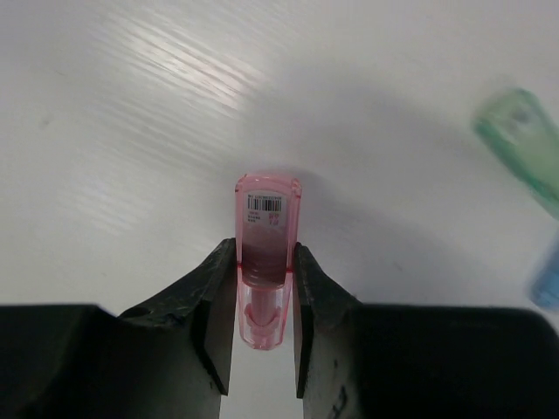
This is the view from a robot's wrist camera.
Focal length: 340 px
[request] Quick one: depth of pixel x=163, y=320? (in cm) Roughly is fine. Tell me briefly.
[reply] Approximately 7 centimetres.
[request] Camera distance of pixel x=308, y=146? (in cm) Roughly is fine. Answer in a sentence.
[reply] I'd estimate 18 centimetres.
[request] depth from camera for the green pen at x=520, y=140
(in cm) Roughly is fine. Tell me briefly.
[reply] Approximately 17 centimetres.
